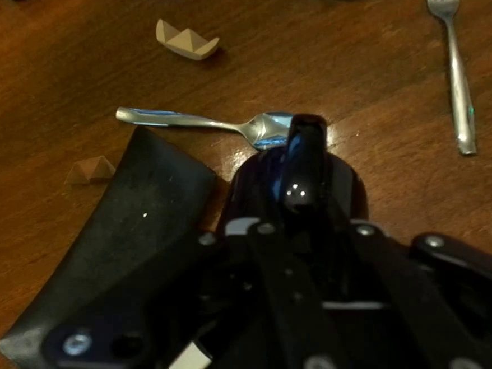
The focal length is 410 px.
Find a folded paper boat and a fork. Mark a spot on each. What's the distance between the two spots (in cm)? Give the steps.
Folded paper boat: at (188, 40), depth ≈ 41.5 cm
Fork: at (456, 72), depth ≈ 34.9 cm
Gap in the image plane ≈ 23.7 cm
Depth gap = 41.5 - 34.9 = 6.6 cm
Straight-line distance = sqrt(gap in the image plane^2 + depth gap^2) = sqrt(23.7^2 + 6.6^2) = 24.6 cm
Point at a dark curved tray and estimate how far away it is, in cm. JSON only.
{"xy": [133, 206], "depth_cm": 39.3}
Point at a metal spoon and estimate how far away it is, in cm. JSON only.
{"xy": [189, 120], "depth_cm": 41.3}
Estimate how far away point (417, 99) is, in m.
0.363
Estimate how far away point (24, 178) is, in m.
0.465
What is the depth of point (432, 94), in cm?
36.0
